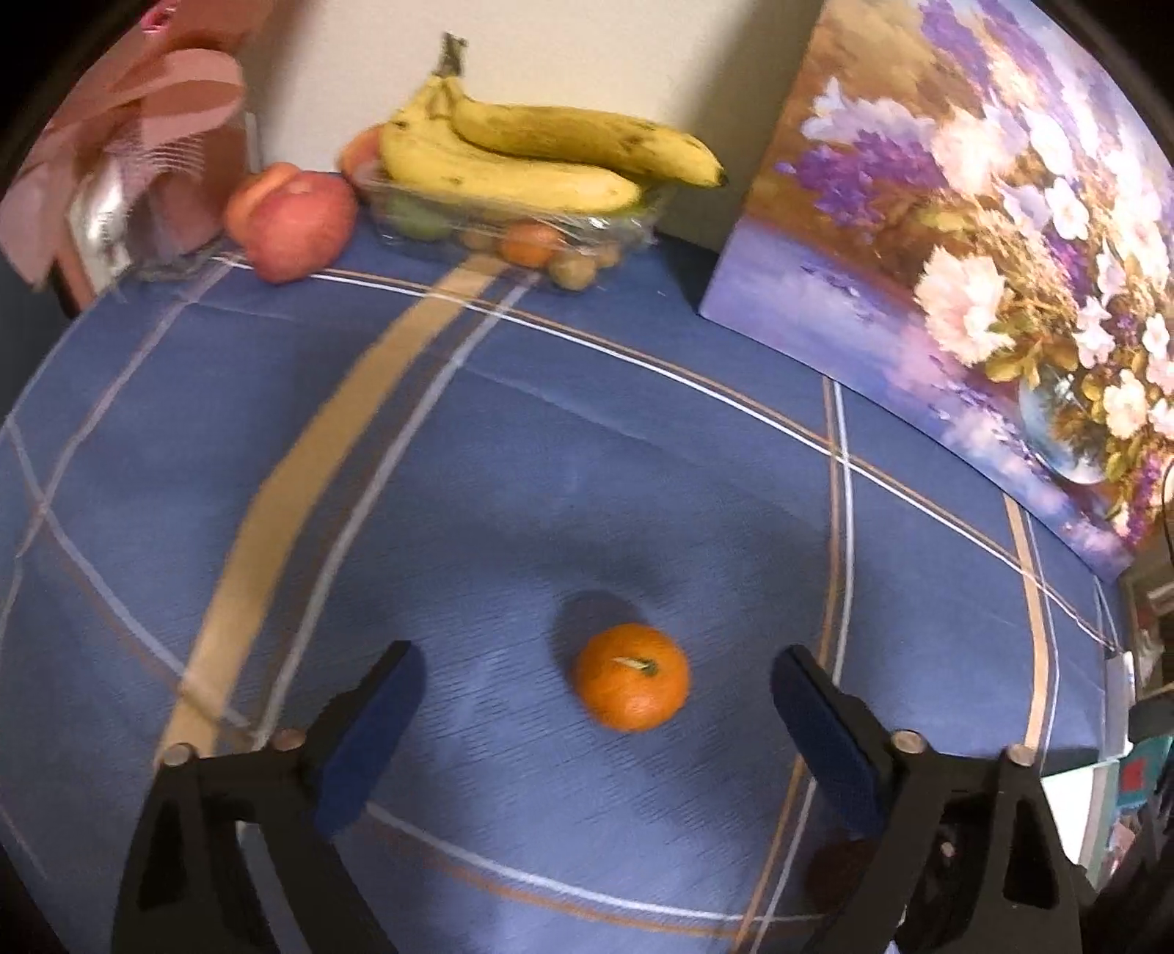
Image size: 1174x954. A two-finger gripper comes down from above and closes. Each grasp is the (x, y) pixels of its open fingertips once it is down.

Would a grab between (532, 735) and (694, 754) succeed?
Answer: No

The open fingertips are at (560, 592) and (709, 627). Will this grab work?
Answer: No

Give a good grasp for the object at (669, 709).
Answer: [[601, 600], [654, 759]]

